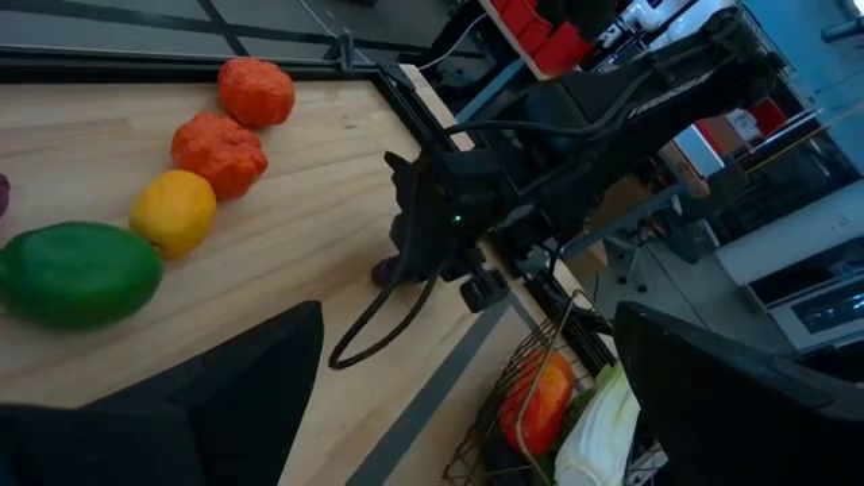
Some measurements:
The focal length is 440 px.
Input: In the direction the gripper is pointing, how far off is the yellow-green fruit? Answer in a sentence.
Output: The remaining forward travel before the fingers are even with the yellow-green fruit is 0.220 m.
Input: Need the left-right offset of the yellow-green fruit wrt the fingertips. Answer in a sentence.
Output: The sideways correction needed to align the end effector with the yellow-green fruit is 0.205 m left.
Input: What's the approach distance from the fingertips to the dark green pepper? Answer in a sentence.
Output: Looking down the gripper's axis, the fingertips are behind the dark green pepper by 0.134 m.
Input: How big is the sideways gap from the hand to the dark green pepper, and which way? Answer in a sentence.
Output: Laterally, the dark green pepper lies away from the gripper tips by 0.217 m left.
